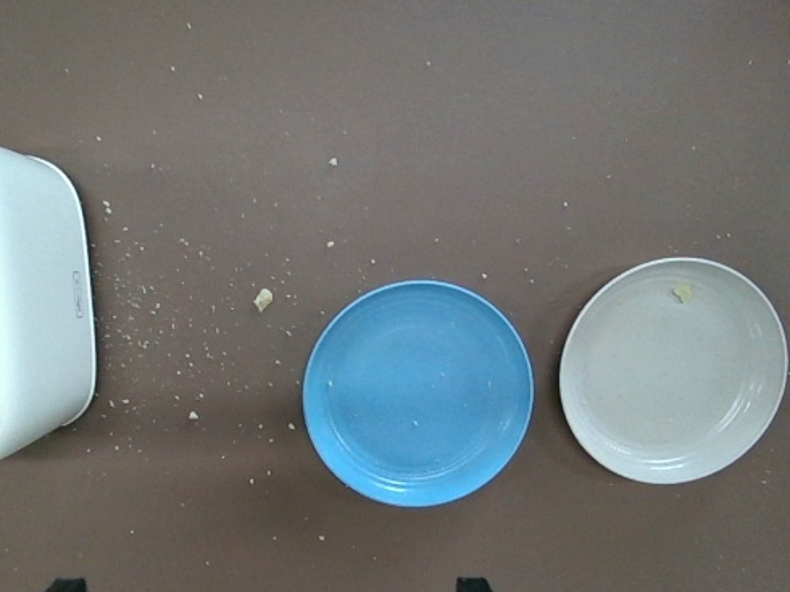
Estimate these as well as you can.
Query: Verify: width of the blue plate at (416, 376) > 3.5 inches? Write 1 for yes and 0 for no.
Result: 1
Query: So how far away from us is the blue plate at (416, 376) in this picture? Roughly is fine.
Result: Close to 55 centimeters.
